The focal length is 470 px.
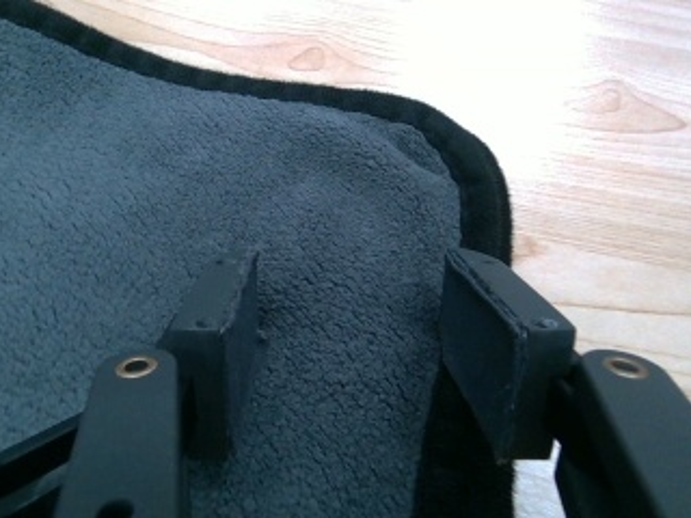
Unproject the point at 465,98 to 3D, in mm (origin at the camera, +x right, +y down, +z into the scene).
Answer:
(40, -54, 162)

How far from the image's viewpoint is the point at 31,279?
9.9 centimetres

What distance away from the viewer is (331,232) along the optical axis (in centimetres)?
11.4

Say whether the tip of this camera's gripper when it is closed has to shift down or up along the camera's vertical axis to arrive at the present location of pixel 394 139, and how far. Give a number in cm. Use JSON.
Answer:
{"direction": "up", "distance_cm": 4.1}

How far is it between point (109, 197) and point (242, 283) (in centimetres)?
5.9

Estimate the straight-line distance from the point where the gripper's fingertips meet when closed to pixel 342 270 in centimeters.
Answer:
0.8

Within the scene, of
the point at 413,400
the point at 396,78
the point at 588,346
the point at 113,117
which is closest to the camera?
the point at 413,400

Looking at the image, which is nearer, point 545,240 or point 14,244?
point 14,244

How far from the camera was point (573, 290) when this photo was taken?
0.13 metres

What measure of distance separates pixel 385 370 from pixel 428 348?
1.0 centimetres

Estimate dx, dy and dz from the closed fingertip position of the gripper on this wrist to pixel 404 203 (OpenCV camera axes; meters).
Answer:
(0.014, -0.021, 0.009)

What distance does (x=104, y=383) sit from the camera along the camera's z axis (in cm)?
6.1

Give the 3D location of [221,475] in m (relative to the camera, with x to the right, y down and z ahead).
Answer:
(-0.022, 0.039, 0.083)

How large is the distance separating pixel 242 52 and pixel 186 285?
10.4cm

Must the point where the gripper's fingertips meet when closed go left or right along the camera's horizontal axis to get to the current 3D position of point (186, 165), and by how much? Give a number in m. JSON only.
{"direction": "left", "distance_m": 0.045}

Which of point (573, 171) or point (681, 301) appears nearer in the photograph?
point (681, 301)

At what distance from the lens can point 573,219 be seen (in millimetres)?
139

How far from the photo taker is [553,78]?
0.17 m

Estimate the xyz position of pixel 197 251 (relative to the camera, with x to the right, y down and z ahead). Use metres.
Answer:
(-0.035, -0.002, 0.109)

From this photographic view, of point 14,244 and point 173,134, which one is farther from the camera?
point 173,134

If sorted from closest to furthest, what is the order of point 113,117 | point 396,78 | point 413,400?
1. point 413,400
2. point 113,117
3. point 396,78

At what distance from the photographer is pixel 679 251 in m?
0.14

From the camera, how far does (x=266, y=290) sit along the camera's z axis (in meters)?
0.10

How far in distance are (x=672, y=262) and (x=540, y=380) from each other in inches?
3.50

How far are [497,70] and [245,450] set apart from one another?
0.497 feet

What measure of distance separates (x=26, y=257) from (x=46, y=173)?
0.101ft

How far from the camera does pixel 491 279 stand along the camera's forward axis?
0.274 feet
